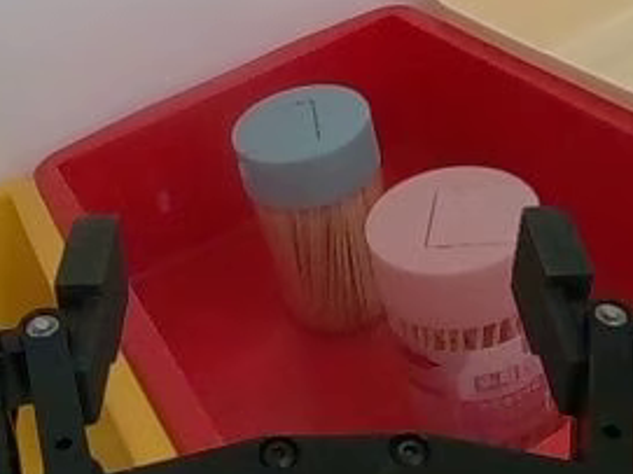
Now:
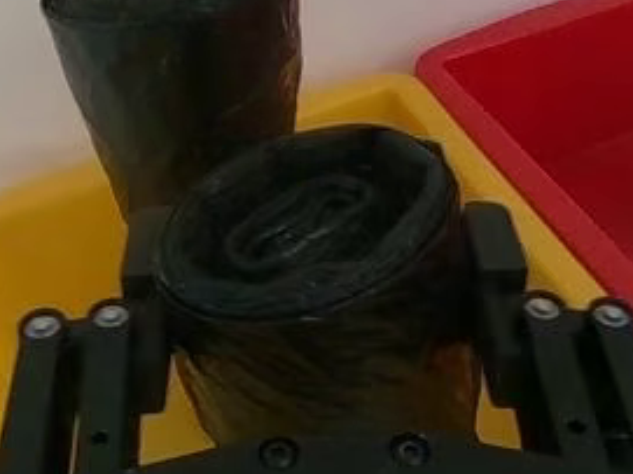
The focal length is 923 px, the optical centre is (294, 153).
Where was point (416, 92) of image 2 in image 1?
[29, 195]
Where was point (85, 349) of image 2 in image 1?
on the gripper
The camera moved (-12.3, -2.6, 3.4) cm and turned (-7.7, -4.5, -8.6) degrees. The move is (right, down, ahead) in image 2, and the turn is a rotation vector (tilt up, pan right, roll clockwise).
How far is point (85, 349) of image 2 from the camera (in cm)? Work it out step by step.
Match in image 1: it moves with the camera, so can't triangulate
Depth by eye ≈ 15.0 cm
